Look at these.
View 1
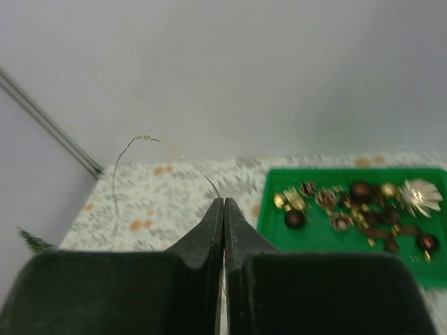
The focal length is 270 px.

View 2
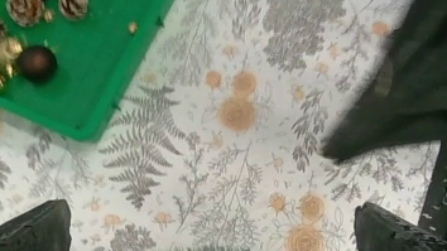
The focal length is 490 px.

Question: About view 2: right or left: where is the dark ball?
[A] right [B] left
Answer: B

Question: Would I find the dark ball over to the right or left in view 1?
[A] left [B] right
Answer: B

